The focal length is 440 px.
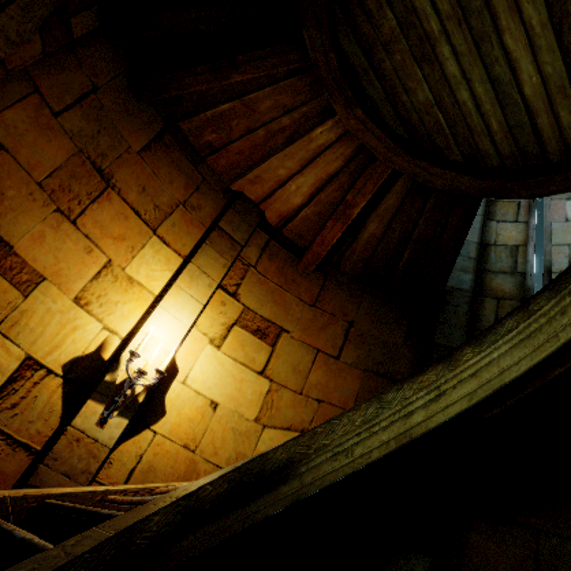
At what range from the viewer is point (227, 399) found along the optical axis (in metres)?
5.47

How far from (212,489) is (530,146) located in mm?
4059

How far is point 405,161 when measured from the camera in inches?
178

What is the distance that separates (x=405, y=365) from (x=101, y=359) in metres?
3.89

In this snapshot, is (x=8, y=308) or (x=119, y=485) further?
(x=119, y=485)

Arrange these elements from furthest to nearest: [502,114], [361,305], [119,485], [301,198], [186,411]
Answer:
[361,305], [301,198], [186,411], [119,485], [502,114]

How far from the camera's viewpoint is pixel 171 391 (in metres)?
5.20

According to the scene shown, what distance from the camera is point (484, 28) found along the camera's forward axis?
11.4 feet

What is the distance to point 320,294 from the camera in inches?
263

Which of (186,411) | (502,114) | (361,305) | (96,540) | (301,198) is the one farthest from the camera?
(361,305)

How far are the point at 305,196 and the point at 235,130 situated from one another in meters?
1.28

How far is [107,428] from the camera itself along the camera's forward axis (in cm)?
461

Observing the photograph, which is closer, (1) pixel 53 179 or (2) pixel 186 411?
(1) pixel 53 179

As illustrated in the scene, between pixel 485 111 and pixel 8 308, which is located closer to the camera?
pixel 485 111

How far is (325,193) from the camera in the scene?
592cm

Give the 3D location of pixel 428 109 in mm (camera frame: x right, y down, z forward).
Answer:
(1445, -1768, 4204)

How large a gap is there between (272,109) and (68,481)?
446cm

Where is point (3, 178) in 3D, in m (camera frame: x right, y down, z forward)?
(-2.65, -1.03, 4.27)

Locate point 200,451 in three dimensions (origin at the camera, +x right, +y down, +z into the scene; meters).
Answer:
(-0.93, 1.85, 5.11)

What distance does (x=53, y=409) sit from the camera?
4496mm

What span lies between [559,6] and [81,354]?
17.7ft

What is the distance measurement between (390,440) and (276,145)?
156 inches

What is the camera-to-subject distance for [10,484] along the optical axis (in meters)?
4.16
